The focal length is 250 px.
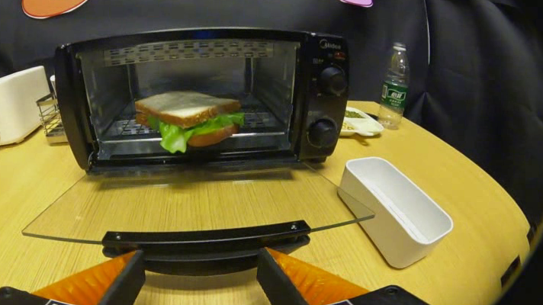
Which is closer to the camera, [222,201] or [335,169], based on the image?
[222,201]

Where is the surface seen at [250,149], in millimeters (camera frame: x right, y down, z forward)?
(-25, -5, 293)

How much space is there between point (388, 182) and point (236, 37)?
0.248m

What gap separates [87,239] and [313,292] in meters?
0.207

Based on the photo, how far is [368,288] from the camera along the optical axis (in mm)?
170

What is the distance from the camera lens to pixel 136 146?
264 millimetres

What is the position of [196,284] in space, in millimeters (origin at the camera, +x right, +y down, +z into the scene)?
(-51, 117, 158)

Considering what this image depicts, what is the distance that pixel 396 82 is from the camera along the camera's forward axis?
44.3 cm

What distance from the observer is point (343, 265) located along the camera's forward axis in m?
0.193

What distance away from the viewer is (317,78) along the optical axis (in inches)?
10.03

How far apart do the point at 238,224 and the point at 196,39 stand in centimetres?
20.9

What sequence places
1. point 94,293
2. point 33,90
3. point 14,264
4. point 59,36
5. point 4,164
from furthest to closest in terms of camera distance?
point 59,36, point 33,90, point 4,164, point 14,264, point 94,293

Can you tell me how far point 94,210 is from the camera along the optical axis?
204 mm

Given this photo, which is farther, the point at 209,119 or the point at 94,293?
the point at 209,119

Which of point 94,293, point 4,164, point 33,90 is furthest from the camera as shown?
point 33,90

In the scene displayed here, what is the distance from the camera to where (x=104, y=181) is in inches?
9.89

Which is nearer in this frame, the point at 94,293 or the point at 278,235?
the point at 94,293

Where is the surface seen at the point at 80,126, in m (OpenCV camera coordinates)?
(-0.210, -0.035, 0.208)

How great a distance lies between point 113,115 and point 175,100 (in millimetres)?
107

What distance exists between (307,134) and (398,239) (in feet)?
0.553

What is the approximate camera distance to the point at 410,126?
0.541 m

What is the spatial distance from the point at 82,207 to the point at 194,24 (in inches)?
21.09

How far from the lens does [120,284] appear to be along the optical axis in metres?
0.083
